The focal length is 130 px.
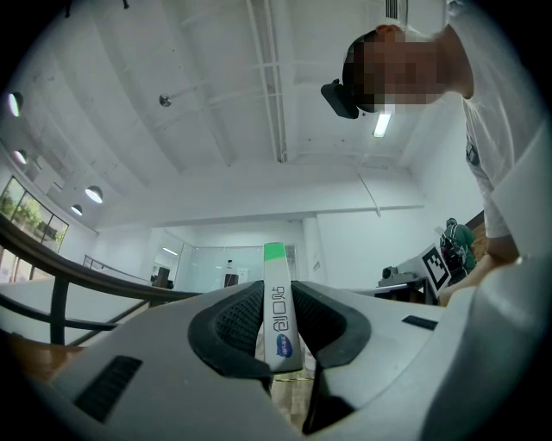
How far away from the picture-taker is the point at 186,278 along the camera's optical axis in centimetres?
374.1

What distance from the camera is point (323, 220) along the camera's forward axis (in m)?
2.173

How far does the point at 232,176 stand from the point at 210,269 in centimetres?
310.8

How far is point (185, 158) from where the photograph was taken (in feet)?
9.405

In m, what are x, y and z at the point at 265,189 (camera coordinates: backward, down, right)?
(-2.551, -0.622, -0.232)

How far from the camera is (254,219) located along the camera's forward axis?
238.4 centimetres

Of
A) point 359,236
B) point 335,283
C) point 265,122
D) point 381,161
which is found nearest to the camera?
point 335,283

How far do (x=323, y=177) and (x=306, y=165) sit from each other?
0.510m

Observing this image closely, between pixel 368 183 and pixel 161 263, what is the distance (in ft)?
20.133

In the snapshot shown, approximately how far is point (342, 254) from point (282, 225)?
2916 millimetres

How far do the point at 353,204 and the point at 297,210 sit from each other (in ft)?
3.464

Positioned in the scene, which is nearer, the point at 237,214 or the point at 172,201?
the point at 237,214

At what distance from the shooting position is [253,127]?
237.5 cm

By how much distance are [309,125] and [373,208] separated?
2095 mm

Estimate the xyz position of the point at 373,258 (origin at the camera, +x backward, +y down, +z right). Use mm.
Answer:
(-1757, 623, 1553)

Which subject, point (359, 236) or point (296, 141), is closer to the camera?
point (359, 236)

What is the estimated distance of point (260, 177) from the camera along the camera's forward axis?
273.3cm

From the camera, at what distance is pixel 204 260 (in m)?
4.077

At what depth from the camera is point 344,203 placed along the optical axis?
7.321 ft

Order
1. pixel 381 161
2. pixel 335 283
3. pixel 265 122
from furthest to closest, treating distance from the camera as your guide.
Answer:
1. pixel 381 161
2. pixel 265 122
3. pixel 335 283

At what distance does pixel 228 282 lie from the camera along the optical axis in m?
1.700

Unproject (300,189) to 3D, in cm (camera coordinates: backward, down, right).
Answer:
(-248.0, -60.8, 46.4)

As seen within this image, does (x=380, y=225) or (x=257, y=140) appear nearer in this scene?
(x=380, y=225)
